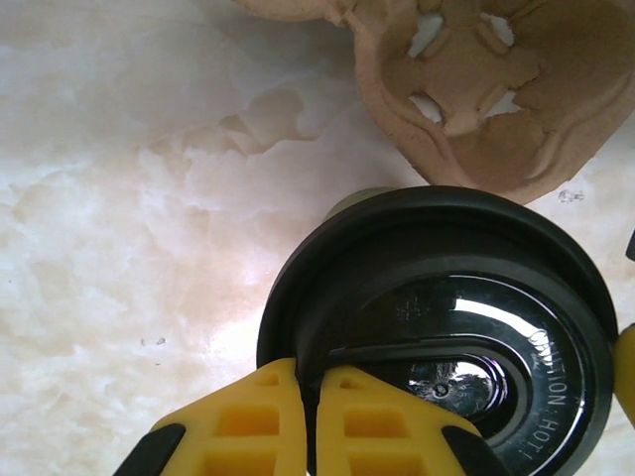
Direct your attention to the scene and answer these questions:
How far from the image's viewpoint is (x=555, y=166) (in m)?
0.153

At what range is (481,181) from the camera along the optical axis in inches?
6.43

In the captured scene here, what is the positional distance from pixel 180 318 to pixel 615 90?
0.220 m

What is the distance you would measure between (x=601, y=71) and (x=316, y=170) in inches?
4.92

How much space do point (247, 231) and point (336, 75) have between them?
0.086 metres

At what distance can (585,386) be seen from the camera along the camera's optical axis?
0.088 metres

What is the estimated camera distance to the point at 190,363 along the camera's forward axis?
213 mm

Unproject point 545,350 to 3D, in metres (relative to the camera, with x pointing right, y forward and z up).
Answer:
(0.052, 0.086, -0.024)

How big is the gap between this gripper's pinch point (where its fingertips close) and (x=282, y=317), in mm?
18

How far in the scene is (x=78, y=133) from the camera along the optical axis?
18.1 centimetres

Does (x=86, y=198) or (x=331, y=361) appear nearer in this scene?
(x=331, y=361)

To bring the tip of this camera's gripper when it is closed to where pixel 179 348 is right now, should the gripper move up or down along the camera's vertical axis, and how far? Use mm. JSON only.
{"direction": "down", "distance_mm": 24}

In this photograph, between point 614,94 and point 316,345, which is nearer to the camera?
point 316,345

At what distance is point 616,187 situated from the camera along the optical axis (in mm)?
205

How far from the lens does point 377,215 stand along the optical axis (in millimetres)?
90

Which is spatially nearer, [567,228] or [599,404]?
[599,404]

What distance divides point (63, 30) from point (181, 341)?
0.158m

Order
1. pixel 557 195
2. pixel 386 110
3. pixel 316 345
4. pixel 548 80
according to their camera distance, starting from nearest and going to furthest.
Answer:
pixel 316 345, pixel 386 110, pixel 548 80, pixel 557 195

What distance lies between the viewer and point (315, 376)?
82mm

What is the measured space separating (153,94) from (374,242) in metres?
0.142

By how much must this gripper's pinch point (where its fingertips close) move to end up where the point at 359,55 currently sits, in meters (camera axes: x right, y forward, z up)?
(0.017, 0.047, 0.102)

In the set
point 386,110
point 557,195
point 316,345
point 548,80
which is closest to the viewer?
point 316,345

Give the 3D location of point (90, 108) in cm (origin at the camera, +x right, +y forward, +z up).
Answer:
(-10.2, 17.9, 6.2)

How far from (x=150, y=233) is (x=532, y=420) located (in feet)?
0.573

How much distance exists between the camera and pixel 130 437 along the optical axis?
0.222 meters

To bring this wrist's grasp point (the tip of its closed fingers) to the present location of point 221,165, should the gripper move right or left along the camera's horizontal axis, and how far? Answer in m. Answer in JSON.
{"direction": "left", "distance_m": 0.044}

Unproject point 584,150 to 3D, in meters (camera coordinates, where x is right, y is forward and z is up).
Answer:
(0.108, 0.152, 0.036)
